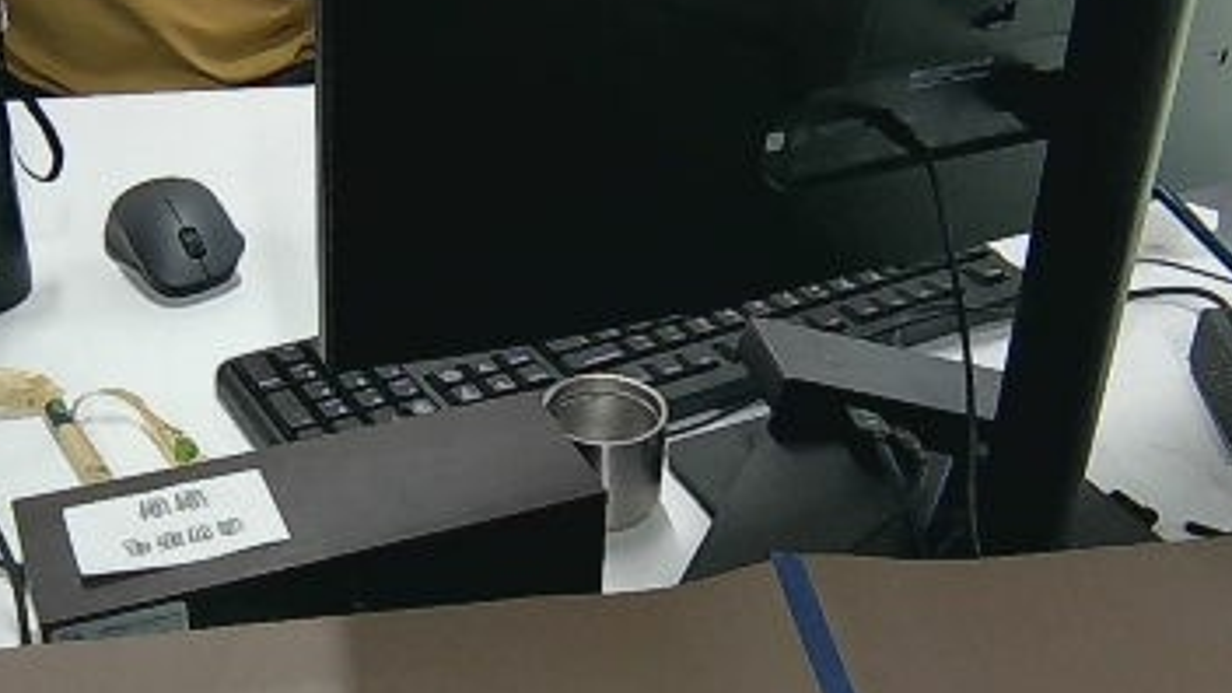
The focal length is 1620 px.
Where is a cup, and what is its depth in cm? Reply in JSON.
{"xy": [610, 418], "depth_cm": 74.3}
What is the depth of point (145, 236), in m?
0.92
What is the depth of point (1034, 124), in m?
0.66
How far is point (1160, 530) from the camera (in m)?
0.74
